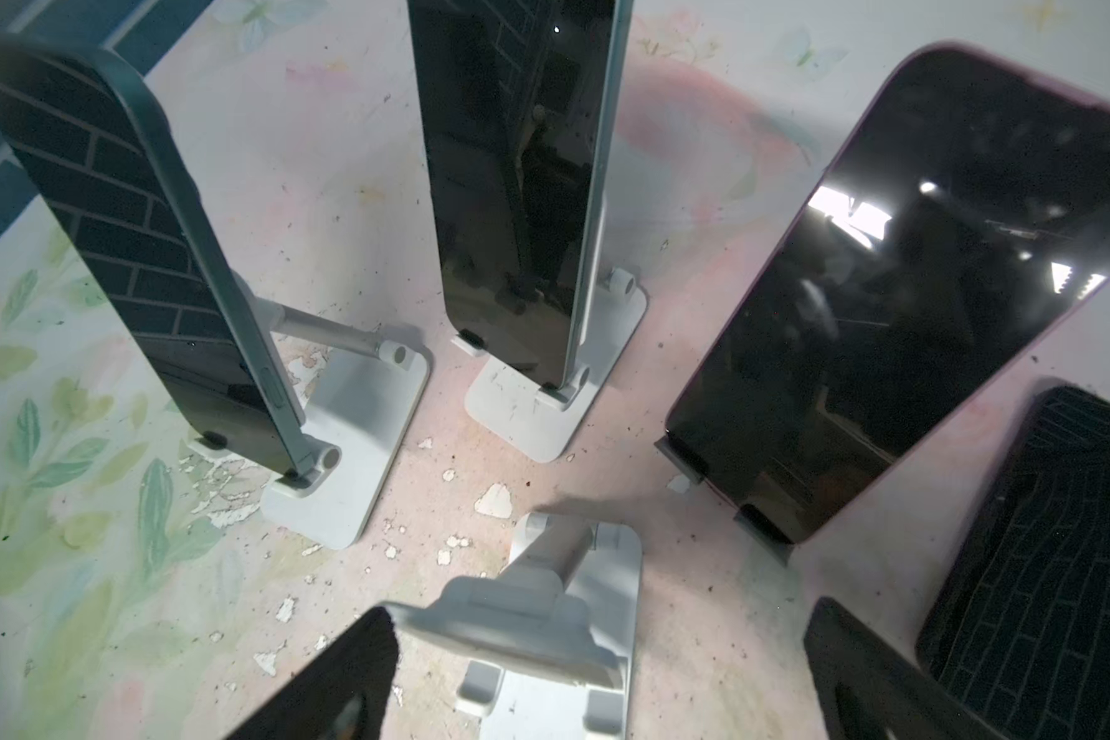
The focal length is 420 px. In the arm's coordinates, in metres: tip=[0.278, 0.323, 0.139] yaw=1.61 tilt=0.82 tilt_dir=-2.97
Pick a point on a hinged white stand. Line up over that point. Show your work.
Hinged white stand: at (541, 624)
Spot straight below the gripper: (626, 578)
Offset right in the image ≈ -0.017 m
Offset up in the image ≈ -0.004 m
Image right, in the arm's axes = (cos(yaw), sin(yaw)) = (cos(1.61), sin(1.61)) = (-0.039, 0.999)
Image up, in the arm's axes = (-sin(yaw), cos(yaw)) = (-0.999, -0.039)
Move = offset right * image right + offset up * image up = -0.017 * (-0.039, 0.999) + (-0.004) * (-0.999, -0.039) = (0.005, -0.017) m
Target = tip + move = (0.278, 0.323) + (0.005, -0.017) = (0.283, 0.306) m
Length of the move = sqrt(0.005^2 + (-0.017)^2) = 0.018 m
Lined up before moving (within 0.02 m)? 0.018 < 0.02, so yes
